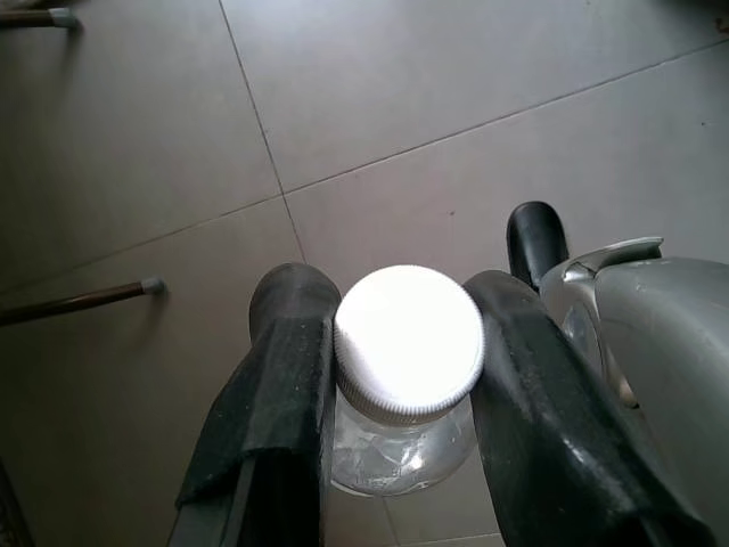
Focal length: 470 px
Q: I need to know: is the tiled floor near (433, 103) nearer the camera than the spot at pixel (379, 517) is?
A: Yes.
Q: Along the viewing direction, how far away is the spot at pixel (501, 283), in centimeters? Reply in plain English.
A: The spot at pixel (501, 283) lies at roughly 8.8 cm from the camera.
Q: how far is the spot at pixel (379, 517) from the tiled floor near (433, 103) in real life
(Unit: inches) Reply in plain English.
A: From the tiled floor near (433, 103) to the spot at pixel (379, 517) it is 25.3 in.
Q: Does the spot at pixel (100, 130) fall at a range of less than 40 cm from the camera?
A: No.
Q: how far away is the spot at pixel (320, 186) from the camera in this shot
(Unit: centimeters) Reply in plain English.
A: The spot at pixel (320, 186) is at a depth of 67.2 cm.
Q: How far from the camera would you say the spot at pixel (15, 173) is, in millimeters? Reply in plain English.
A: In this image, the depth of the spot at pixel (15, 173) is roughly 833 mm.
